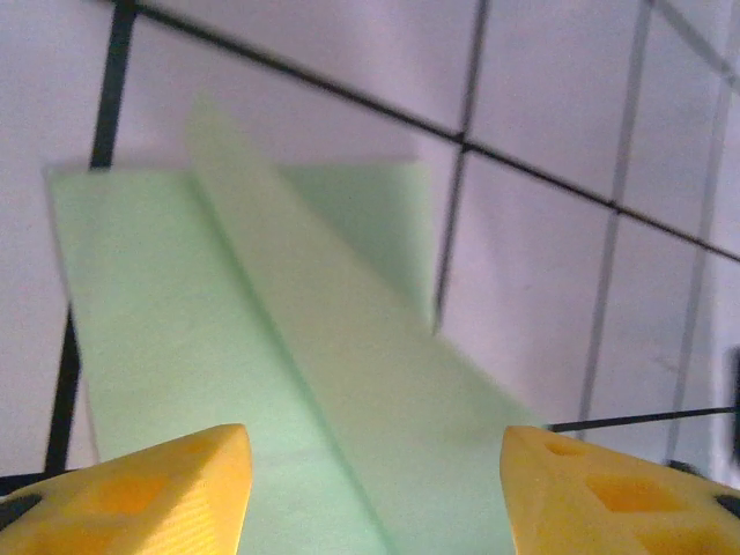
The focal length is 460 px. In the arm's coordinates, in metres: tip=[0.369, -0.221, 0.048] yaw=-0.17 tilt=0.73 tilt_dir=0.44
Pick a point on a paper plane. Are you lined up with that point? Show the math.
Paper plane: at (290, 348)
Spot straight below the gripper: (293, 398)
Error right in the picture ≈ -0.001 m
Error up in the picture ≈ 0.014 m
Picture right, in the arm's axes = (cos(yaw), sin(yaw)) = (cos(-0.17), sin(-0.17)) = (0.986, -0.169)
Picture up, in the arm's axes = (-sin(yaw), cos(yaw)) = (0.169, 0.986)
Move = error right * picture right + error up * picture up = -0.001 * (0.986, -0.169) + 0.014 * (0.169, 0.986) = (0.001, 0.014) m
Goal = tip + move = (0.369, -0.221) + (0.001, 0.014) = (0.370, -0.207) m
Distance to move = sqrt(0.001^2 + 0.014^2) = 0.014 m
Lined up (within 0.02 m)? 0.014 < 0.02, so yes
